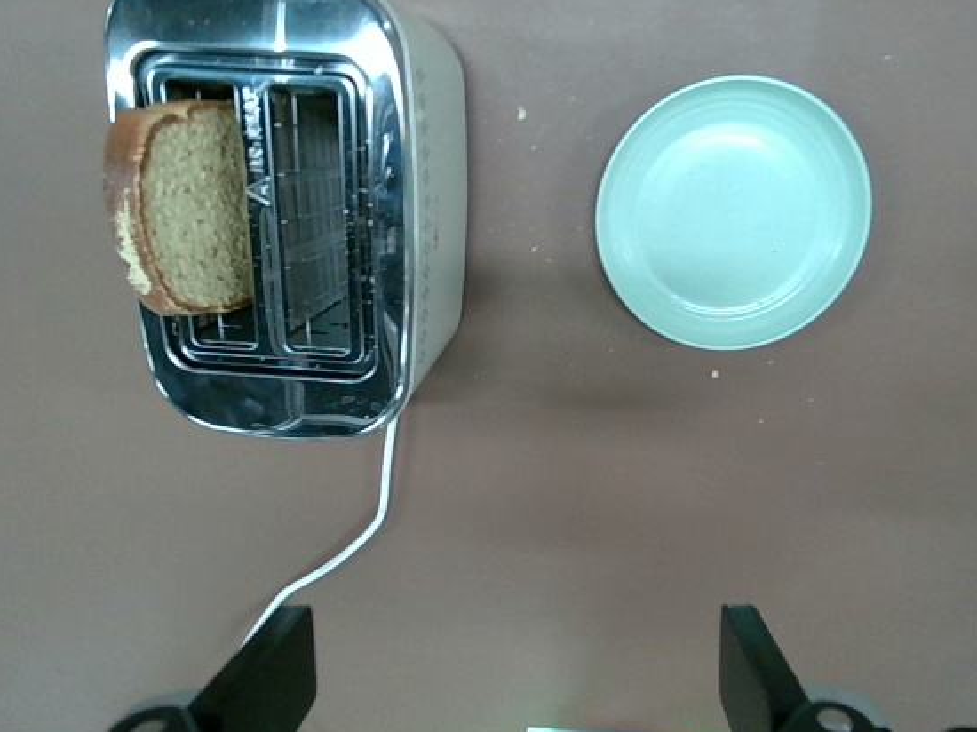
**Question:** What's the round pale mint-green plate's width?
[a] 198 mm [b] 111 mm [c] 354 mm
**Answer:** a

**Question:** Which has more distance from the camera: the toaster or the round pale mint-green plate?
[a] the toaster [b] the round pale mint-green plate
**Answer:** b

